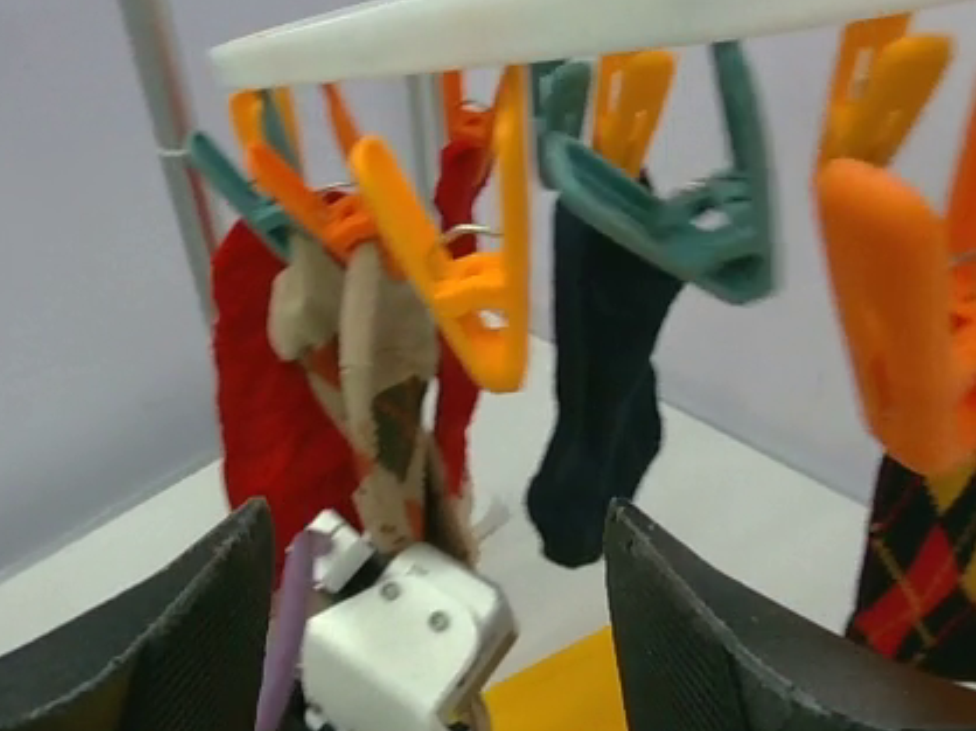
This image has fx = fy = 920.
Query: How far does the dark argyle sock located at (963, 557) sit from the gripper fingertips?
Result: approx. 17.1 cm
